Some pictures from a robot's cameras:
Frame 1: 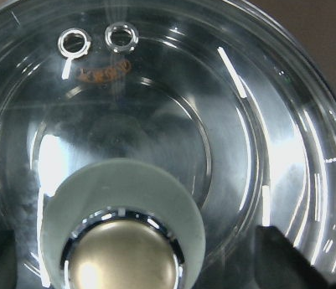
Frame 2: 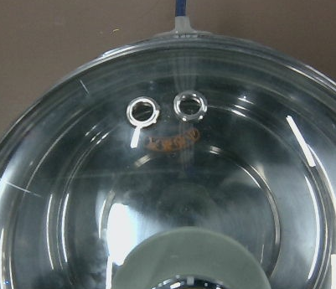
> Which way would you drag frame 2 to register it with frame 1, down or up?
up
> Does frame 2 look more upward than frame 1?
yes
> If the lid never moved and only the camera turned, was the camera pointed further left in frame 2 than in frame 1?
yes
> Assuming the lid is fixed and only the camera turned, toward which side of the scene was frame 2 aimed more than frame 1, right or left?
left
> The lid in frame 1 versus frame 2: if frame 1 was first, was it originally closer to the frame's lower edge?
no
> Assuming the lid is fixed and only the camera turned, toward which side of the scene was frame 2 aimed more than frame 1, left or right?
left
